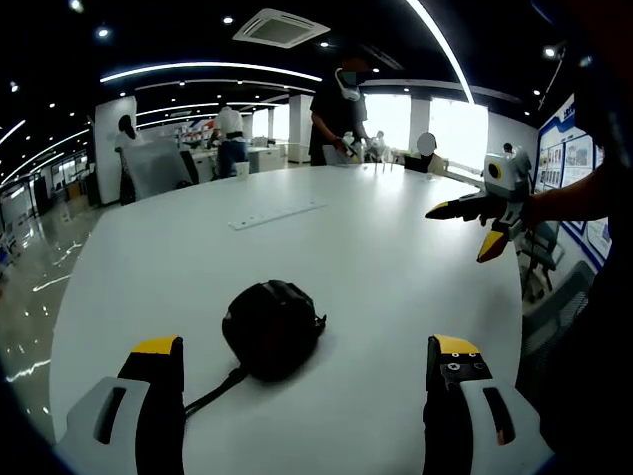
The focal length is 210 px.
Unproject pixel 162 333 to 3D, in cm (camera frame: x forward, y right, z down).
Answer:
(19.8, -20.0, 12.5)

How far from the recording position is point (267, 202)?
0.646 metres

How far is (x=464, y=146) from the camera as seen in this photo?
372.4cm

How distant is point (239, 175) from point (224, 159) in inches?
66.71

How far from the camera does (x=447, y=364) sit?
0.227ft

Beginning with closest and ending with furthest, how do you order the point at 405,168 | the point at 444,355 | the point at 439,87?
the point at 444,355, the point at 405,168, the point at 439,87

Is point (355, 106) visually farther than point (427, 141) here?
No

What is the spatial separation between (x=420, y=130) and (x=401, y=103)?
0.899 m

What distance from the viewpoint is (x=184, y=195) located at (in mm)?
734

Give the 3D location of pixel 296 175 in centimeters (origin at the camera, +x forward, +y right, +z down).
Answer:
(106.1, -10.3, -32.3)

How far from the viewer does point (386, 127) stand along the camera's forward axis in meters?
4.910

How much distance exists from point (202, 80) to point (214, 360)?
5378mm

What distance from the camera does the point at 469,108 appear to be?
326.4 cm

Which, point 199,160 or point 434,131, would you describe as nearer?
point 199,160

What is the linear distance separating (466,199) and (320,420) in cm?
35.3

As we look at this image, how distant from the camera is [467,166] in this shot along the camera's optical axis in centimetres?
383.9

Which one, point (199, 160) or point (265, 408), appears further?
point (199, 160)

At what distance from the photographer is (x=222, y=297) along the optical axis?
27.4 centimetres

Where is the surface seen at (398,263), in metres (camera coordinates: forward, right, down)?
(0.370, 0.153, 0.048)

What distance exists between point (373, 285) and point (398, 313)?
0.066 metres

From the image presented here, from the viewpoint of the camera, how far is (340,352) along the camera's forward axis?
20.9 cm

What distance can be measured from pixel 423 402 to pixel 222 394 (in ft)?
0.660

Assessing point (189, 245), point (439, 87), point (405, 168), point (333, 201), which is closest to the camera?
point (189, 245)
